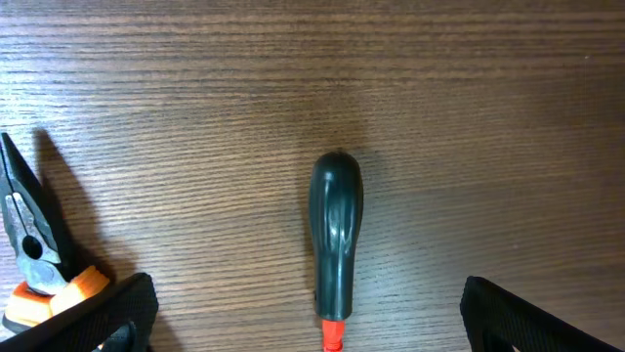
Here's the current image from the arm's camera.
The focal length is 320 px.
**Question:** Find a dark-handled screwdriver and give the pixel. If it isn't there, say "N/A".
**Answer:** (335, 225)

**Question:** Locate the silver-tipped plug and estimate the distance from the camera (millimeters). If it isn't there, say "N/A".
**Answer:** N/A

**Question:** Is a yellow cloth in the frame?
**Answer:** No

